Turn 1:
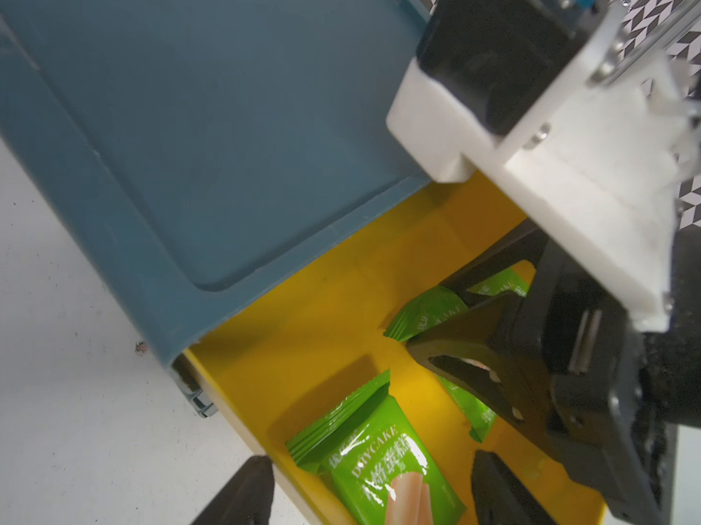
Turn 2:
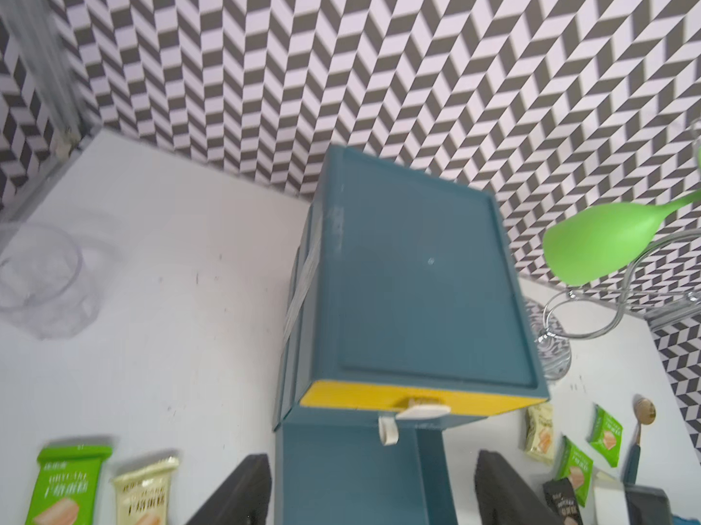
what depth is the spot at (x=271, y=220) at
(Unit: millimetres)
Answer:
approx. 526 mm
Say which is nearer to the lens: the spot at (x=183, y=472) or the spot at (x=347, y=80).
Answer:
the spot at (x=183, y=472)
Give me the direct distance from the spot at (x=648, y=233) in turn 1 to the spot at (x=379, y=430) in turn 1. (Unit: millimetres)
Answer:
approx. 132 mm
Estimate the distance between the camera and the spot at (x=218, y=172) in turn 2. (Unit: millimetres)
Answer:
approx. 532 mm
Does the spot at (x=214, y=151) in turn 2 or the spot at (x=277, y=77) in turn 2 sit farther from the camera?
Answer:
the spot at (x=214, y=151) in turn 2
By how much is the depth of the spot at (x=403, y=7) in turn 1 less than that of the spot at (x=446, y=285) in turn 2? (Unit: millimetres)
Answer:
80 mm
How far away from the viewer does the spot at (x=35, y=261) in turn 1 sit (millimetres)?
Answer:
approx. 257 mm
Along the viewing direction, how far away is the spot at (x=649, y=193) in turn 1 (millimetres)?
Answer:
approx. 89 mm
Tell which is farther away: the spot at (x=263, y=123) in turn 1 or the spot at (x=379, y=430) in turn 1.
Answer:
the spot at (x=379, y=430) in turn 1
